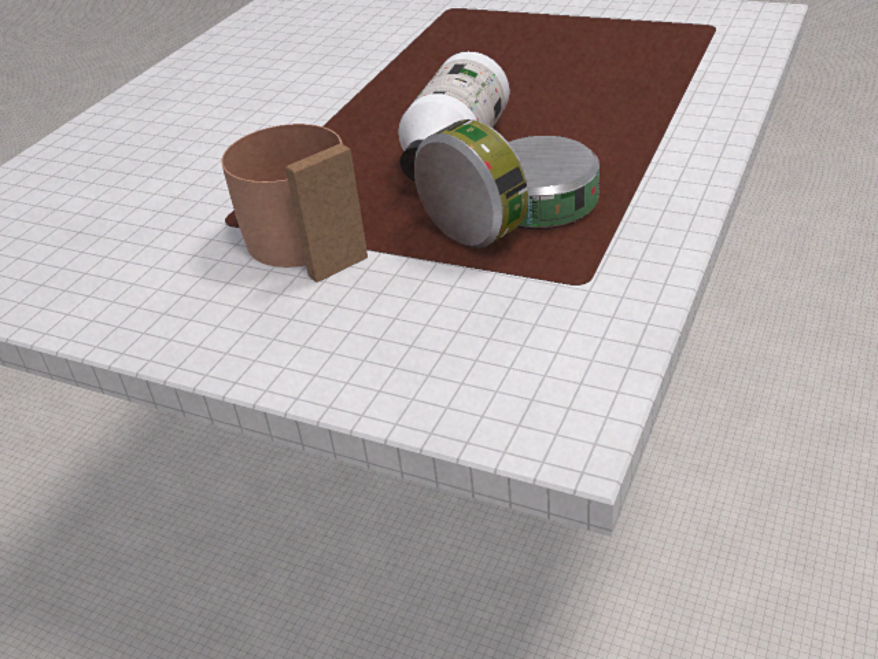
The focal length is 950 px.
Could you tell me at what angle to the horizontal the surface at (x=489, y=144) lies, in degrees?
About 29°.
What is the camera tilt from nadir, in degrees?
About 52°.
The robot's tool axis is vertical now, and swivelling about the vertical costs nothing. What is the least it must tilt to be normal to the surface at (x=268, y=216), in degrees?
About 89°.
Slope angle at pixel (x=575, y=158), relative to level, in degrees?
About 0°.
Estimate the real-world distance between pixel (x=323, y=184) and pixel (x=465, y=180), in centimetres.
About 9.5 cm.
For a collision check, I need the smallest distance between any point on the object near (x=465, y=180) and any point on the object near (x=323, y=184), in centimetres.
About 5.0 cm.
